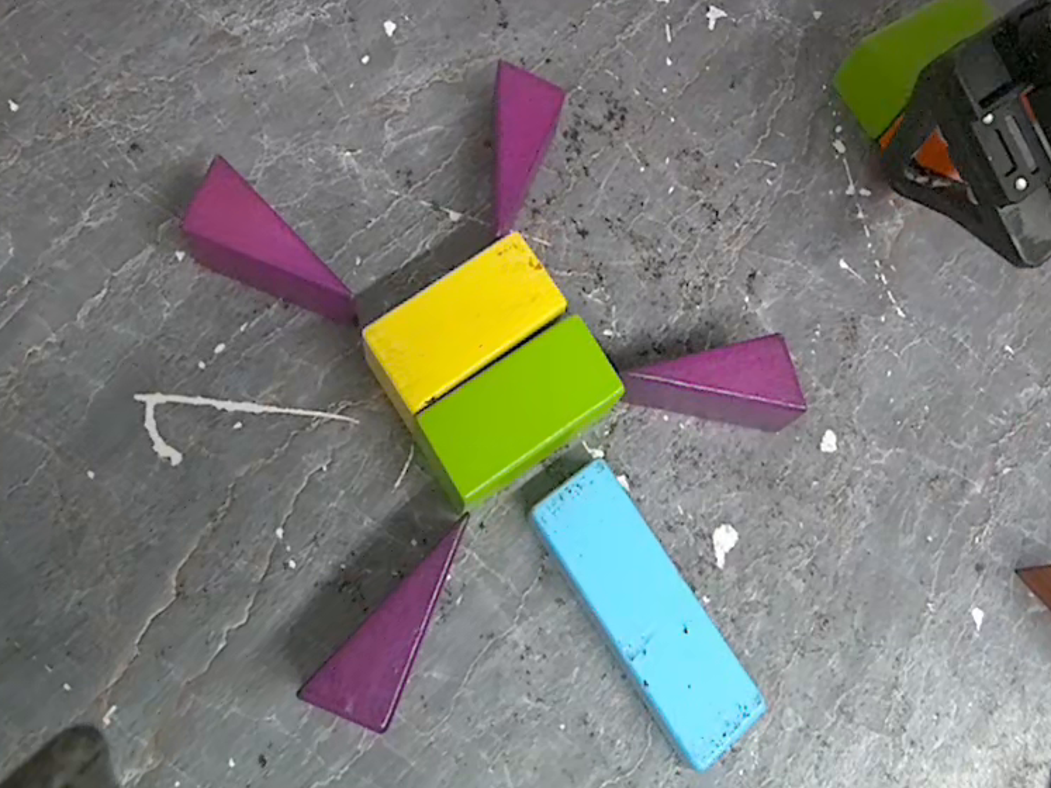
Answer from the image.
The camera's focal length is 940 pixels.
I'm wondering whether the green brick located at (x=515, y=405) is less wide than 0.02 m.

no

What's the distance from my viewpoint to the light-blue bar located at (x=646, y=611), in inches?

11.3 in

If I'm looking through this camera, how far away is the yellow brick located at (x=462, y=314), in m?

0.295 m

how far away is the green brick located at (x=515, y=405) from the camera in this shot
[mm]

287 mm

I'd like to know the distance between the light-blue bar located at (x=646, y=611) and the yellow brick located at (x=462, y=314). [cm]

10.2 cm

